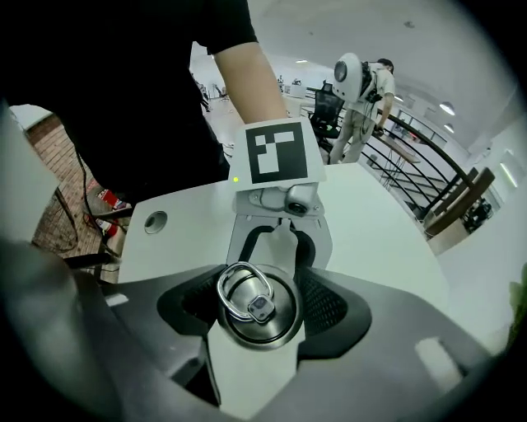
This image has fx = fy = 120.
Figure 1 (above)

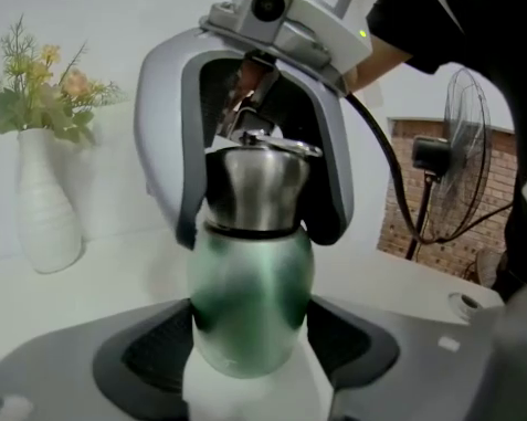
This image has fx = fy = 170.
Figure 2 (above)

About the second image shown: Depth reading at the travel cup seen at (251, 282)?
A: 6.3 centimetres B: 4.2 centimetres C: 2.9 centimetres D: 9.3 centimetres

A

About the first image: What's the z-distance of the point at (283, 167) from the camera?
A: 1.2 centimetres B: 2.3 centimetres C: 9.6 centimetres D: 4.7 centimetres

C

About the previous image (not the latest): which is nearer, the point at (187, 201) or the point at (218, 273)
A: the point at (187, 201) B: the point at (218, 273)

B

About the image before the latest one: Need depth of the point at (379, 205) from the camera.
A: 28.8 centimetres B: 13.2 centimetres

A

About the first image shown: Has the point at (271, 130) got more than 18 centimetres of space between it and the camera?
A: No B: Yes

A

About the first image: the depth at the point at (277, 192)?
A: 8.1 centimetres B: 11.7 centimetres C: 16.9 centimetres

B

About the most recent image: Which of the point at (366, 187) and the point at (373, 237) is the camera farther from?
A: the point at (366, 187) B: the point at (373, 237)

B

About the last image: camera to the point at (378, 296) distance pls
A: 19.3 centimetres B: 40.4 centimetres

A

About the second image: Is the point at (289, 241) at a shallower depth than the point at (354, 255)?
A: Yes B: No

A

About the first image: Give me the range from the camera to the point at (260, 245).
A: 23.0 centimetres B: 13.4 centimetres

A

